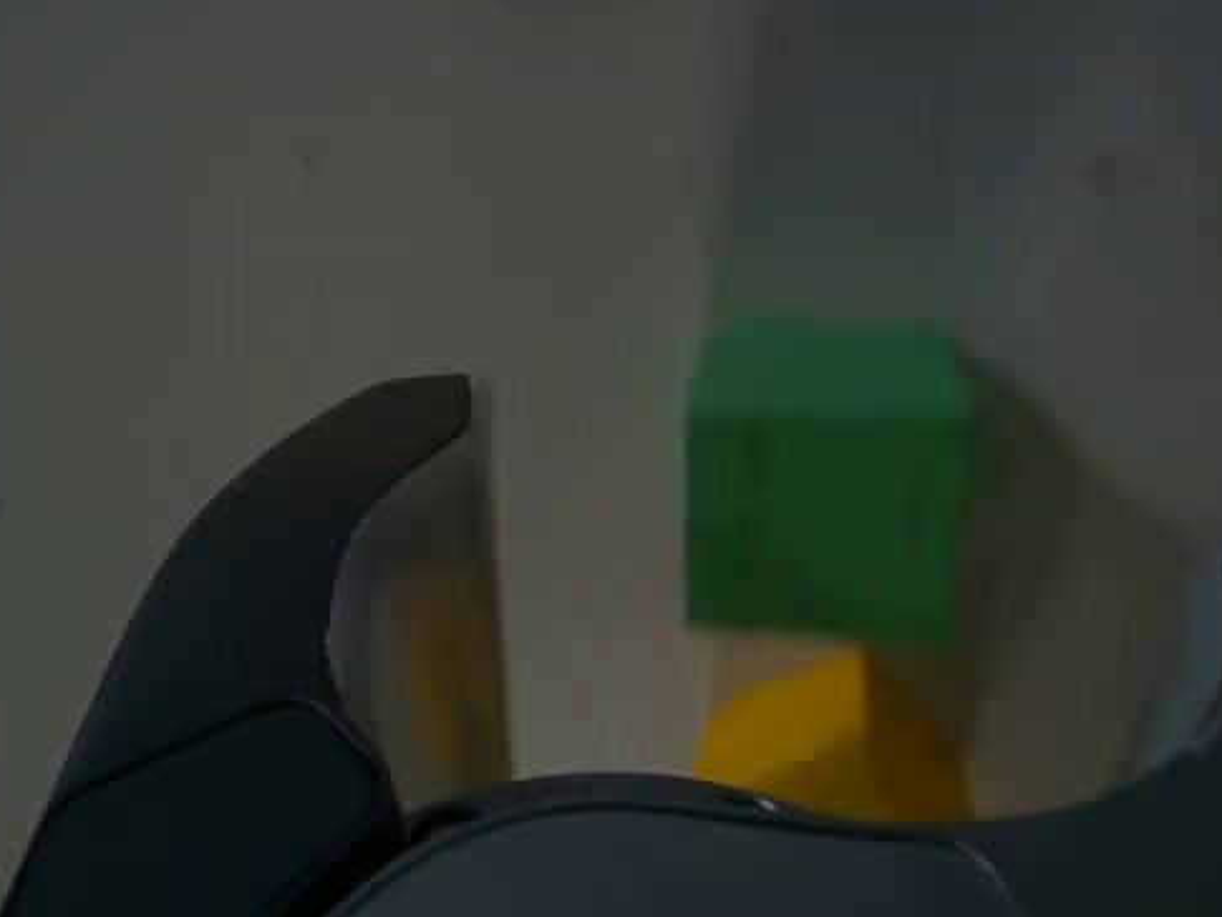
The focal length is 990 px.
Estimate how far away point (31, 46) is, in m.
0.19
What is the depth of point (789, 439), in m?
0.15
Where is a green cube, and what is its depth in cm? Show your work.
Position in the image: (830, 429)
Edge pixels: (686, 474), (968, 488)
Apparent size = sqrt((968 - 686)**2 + (488 - 474)**2) = 282 px
True size ~ 4.1 cm
Depth = focal length * true size / apparent size = 990 * 4.1 / 282 = 14.4 cm
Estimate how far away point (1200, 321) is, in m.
0.15
